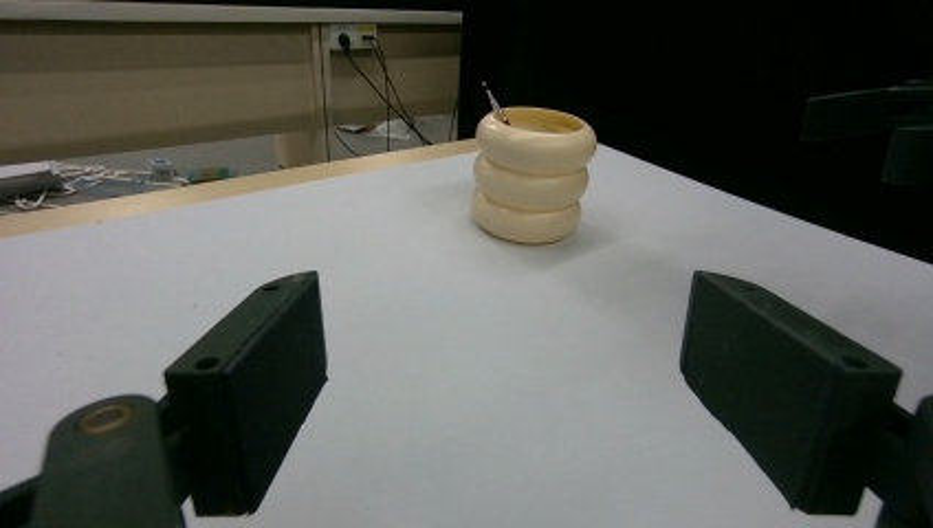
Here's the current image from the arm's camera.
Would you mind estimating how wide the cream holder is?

To fit around the cream holder, the fingers should spread 9.8cm.

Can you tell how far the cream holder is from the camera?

Along the camera's viewing axis, the cream holder is 37.3cm out.

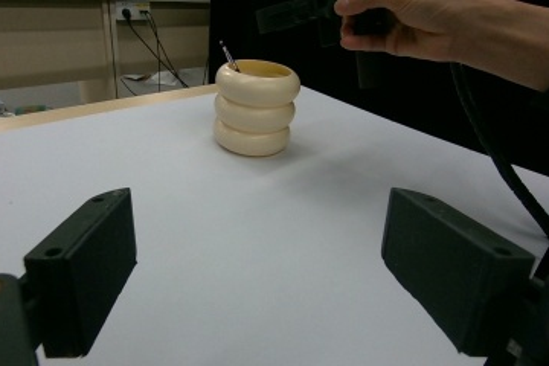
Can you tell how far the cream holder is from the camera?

Along the camera's viewing axis, the cream holder is 36.5cm out.

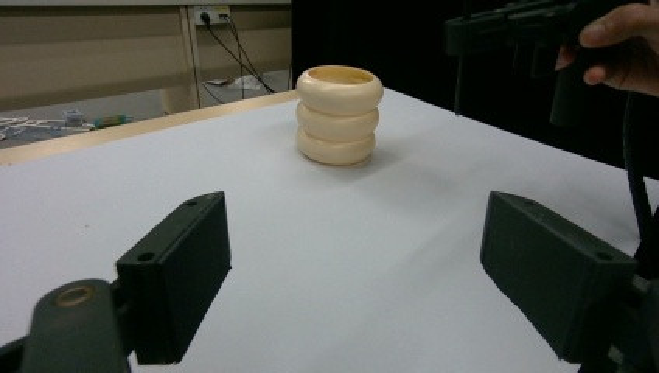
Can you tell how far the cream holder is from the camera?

Along the camera's viewing axis, the cream holder is 36.2cm out.

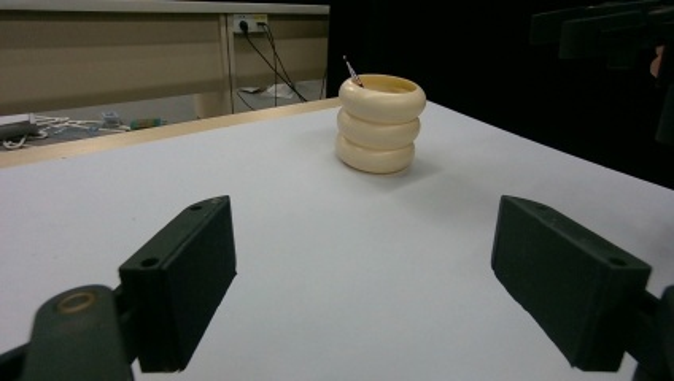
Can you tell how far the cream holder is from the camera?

Along the camera's viewing axis, the cream holder is 37.1cm out.

